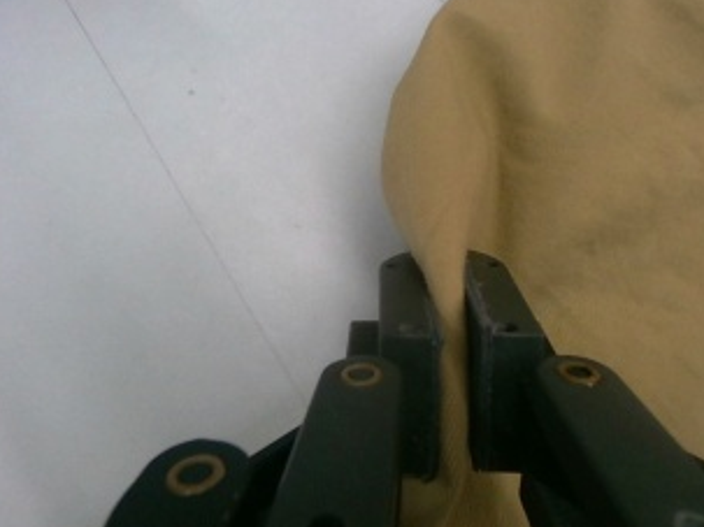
Prompt: How far away from the viewer does the surface at (528, 265) sit?
1: 5.7 in 2: 1.6 in 3: 3.7 in 4: 2.4 in
Response: 3

Prompt: Tell me the distance from the viewpoint to the surface at (558, 268).
1: 3.7 in 2: 1.8 in
Response: 1

Prompt: What distance is there between the surface at (101, 289) and the surface at (94, 112)?
1: 4.2 in 2: 0.5 in 3: 1.0 in 4: 2.0 in
Response: 4

